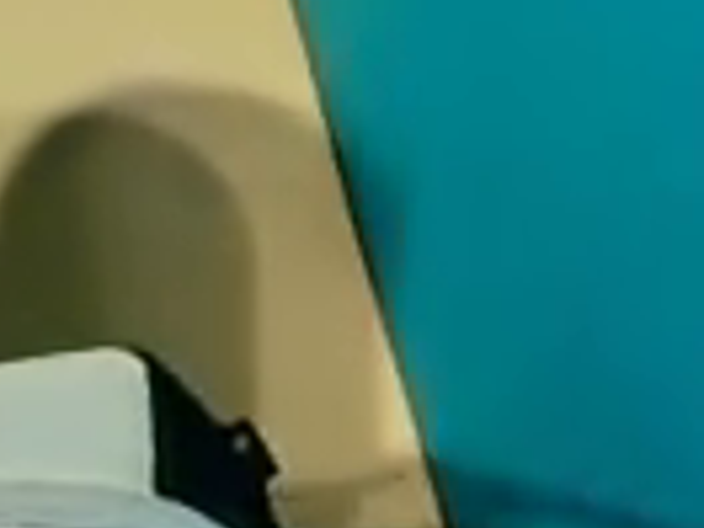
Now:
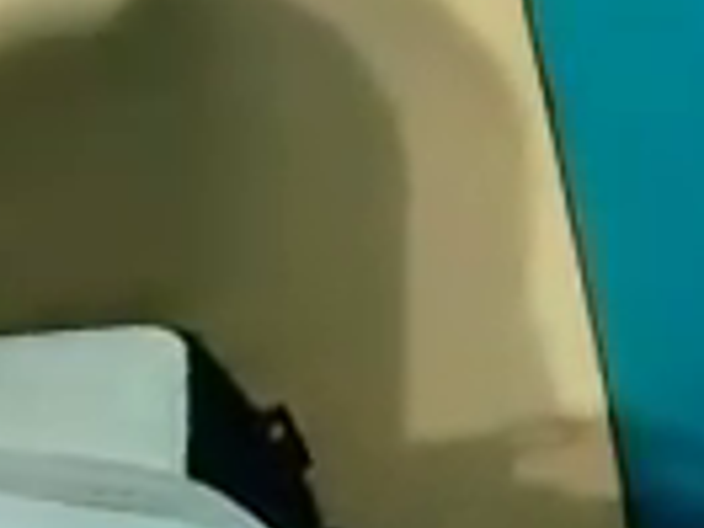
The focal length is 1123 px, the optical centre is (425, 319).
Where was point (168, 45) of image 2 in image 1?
[52, 175]
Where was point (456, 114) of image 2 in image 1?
[284, 220]
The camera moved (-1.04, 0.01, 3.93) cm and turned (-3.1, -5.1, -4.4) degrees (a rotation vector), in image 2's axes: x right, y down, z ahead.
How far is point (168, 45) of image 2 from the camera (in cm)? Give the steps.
Match in image 1: (52, 175)
Lens distortion: too large to triangulate
Estimated depth ≈ 15.6 cm
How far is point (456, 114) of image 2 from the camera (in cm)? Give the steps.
Match in image 1: (284, 220)
Lens distortion: small
Without the rotation = (284, 220) rotated by (3.1, 5.1, 4.4) degrees = (394, 153)
Parallax in x = 394 - 456 = -62 px
Pixels from centre = 394 - 425 = -31 px
Depth = (focal length × move right - pixels from centre × move ahead) / parallax = (1123 × (-1.04) - (-31) × 3.93) / (-62) = (-1167.92 - (-121.83)) / (-62) = -1046.09 / (-62) = 16.9 cm
